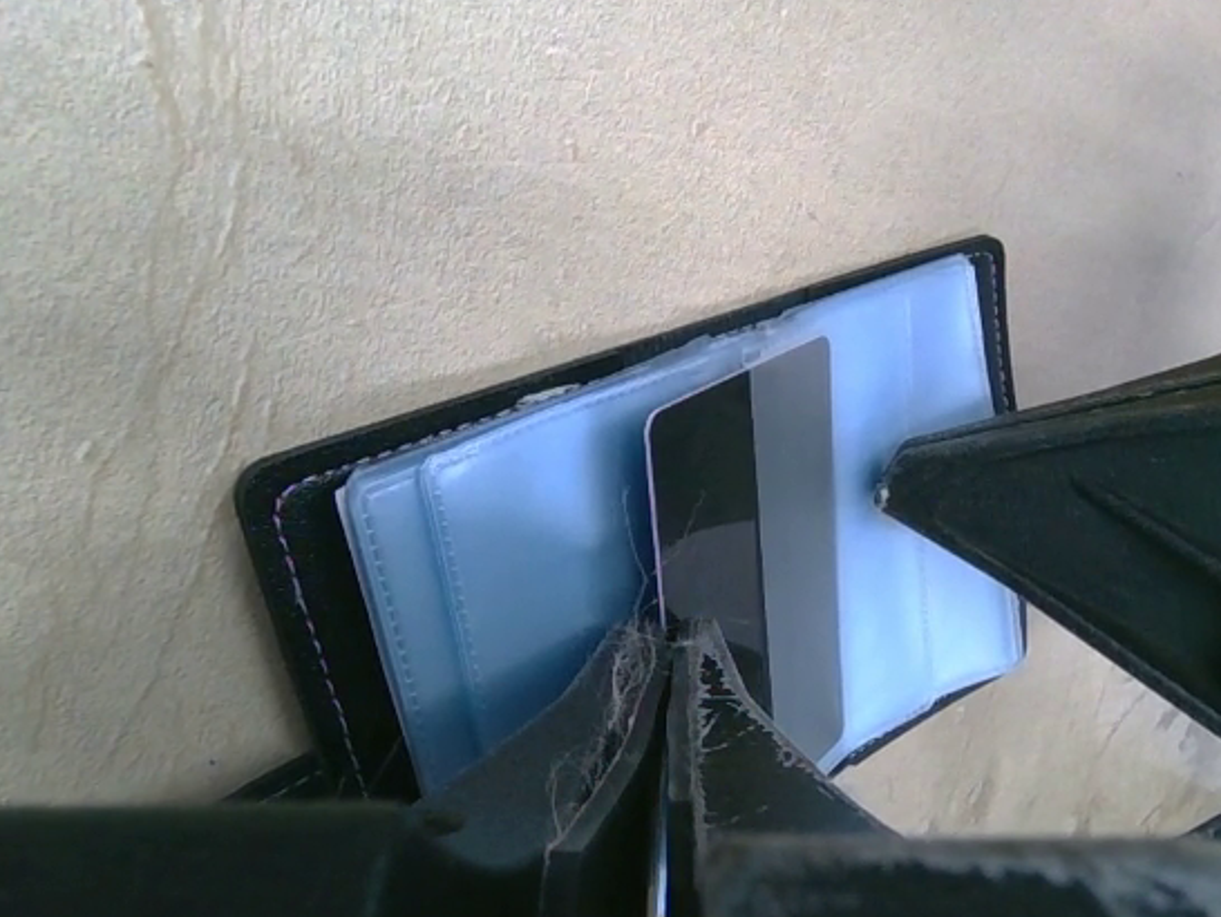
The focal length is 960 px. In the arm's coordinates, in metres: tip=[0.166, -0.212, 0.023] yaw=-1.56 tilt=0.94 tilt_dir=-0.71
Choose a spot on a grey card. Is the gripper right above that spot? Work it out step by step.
Grey card: pixel (774, 537)
Going straight down, the gripper lands at: (611, 615)
Gap right in the image ≈ 0.027 m
Gap up in the image ≈ 0.011 m
Image right, in the arm's axes = (cos(yaw), sin(yaw)) = (cos(-1.56), sin(-1.56)) = (0.011, -1.000)
Image up, in the arm's axes = (-sin(yaw), cos(yaw)) = (1.000, 0.011)
Move = gap right · image right + gap up · image up = 0.027 · (0.011, -1.000) + 0.011 · (1.000, 0.011) = (0.011, -0.027) m
Target = tip + move = (0.166, -0.212) + (0.011, -0.027) = (0.177, -0.239) m
Distance to move = √(0.011² + (-0.027)²) = 0.029 m
Lined up (within 0.02 m)? 0.029 ≥ 0.02, so no
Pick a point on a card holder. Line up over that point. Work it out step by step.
Card holder: pixel (291, 546)
Going straight down, the gripper lands at: (611, 615)
Gap right in the image ≈ -0.052 m
Gap up in the image ≈ 0.022 m
Image right, in the arm's axes = (cos(yaw), sin(yaw)) = (cos(-1.56), sin(-1.56)) = (0.011, -1.000)
Image up, in the arm's axes = (-sin(yaw), cos(yaw)) = (1.000, 0.011)
Move = gap right · image right + gap up · image up = -0.052 · (0.011, -1.000) + 0.022 · (1.000, 0.011) = (0.021, 0.052) m
Target = tip + move = (0.166, -0.212) + (0.021, 0.052) = (0.187, -0.160) m
Distance to move = √(0.021² + 0.052²) = 0.056 m
Lined up before the move (within 0.02 m)? 0.056 ≥ 0.02, so no
